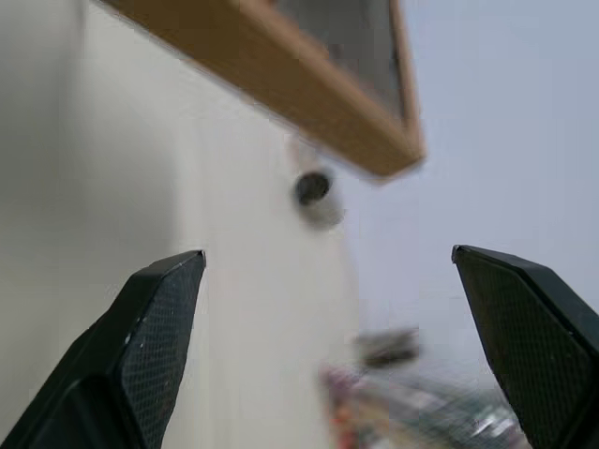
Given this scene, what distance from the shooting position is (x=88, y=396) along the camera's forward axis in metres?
0.055

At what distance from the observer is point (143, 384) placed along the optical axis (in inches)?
2.49

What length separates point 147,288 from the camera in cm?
7.1

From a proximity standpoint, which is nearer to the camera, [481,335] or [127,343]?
[127,343]

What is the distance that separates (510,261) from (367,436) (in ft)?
1.240

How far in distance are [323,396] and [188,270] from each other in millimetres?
387

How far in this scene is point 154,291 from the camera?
69 millimetres

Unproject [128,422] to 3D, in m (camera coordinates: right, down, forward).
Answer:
(-0.028, 0.033, 0.060)

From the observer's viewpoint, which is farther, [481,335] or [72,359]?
[481,335]

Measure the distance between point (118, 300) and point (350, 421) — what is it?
40.3cm

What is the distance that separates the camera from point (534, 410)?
7.0cm

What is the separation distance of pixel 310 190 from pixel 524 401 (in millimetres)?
458

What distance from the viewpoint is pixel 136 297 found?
68mm

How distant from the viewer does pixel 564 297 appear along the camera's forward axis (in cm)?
6.7

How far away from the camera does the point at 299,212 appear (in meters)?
0.566

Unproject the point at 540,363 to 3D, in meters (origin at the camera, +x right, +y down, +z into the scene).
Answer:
(0.044, 0.026, 0.068)

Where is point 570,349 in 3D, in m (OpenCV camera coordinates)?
(0.045, 0.021, 0.061)

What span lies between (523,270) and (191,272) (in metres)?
0.075

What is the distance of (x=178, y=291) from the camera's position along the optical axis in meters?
0.082
